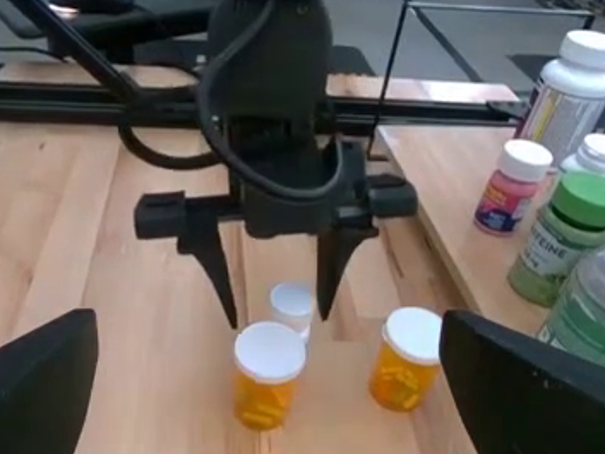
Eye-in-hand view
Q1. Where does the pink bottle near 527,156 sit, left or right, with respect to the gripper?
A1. Right

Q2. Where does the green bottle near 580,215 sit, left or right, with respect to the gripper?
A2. Right

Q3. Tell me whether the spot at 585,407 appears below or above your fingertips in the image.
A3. Below

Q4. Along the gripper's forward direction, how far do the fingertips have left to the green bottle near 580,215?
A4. 27.0 cm

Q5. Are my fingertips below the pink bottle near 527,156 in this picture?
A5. Yes

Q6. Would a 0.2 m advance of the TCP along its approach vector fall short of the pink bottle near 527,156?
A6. Yes

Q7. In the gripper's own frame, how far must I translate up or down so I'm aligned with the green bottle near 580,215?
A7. Down 6.6 cm

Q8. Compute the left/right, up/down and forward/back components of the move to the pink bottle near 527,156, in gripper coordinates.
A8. Right 23.9 cm, down 4.5 cm, forward 35.7 cm

